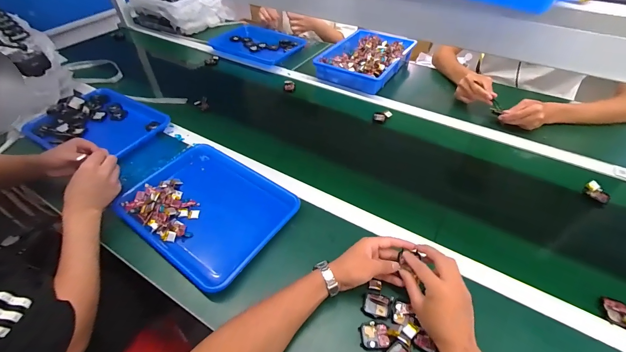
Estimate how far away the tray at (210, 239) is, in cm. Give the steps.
Endpoints: (146, 177), (244, 268)
True span ≈ 29.1 cm
Span in the image = √((244 − 146)² + (268 − 177)²) = 134 px
Focal length ≈ 290 px
Depth = focal length × true span ÷ span in the image = 290 × 29.1 ÷ 134 = 63.0 cm
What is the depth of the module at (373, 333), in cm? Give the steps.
Endpoints: (360, 335), (389, 335)
True span ≈ 4.6 cm
Span in the image = 389 − 360 = 29 px
Depth = focal length × true span ÷ span in the image = 290 × 4.6 ÷ 29 = 46.0 cm
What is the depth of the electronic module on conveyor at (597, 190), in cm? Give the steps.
Endpoints: (586, 183), (606, 203)
True span ≈ 6.4 cm
Span in the image = √((606 − 586)² + (203 − 183)²) = 28 px
Depth = focal length × true span ÷ span in the image = 290 × 6.4 ÷ 28 = 66.3 cm
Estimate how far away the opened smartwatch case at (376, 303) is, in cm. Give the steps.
Endpoints: (363, 302), (390, 308)
True span ≈ 4.7 cm
Span in the image = √((390 − 363)² + (308 − 302)²) = 28 px
Depth = focal length × true span ÷ span in the image = 290 × 4.7 ÷ 28 = 48.7 cm
